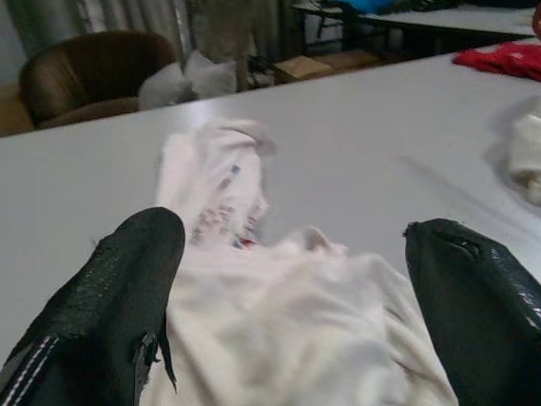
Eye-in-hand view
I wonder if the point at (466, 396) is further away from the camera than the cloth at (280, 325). no
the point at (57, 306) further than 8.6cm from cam no
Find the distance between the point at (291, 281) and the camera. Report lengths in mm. 219mm
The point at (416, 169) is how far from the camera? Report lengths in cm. 41.5cm
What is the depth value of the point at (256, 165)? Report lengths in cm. 42.6cm
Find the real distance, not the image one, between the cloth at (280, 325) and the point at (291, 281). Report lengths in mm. 34mm
